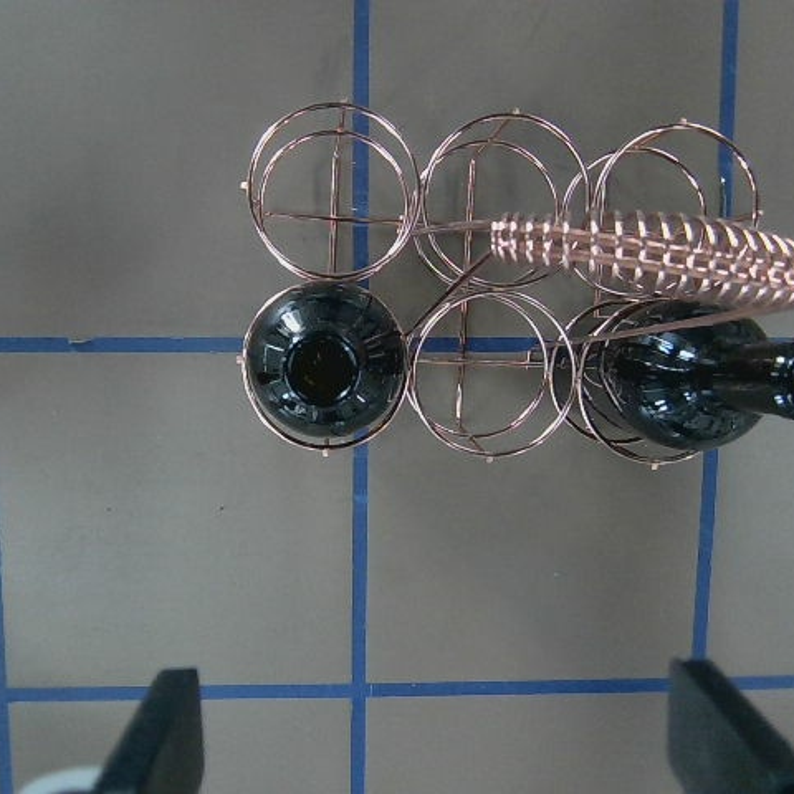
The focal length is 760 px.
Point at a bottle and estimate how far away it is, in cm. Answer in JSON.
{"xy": [690, 387], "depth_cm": 33.2}
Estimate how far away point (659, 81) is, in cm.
49.1
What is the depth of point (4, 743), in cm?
52.4
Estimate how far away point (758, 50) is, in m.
0.491
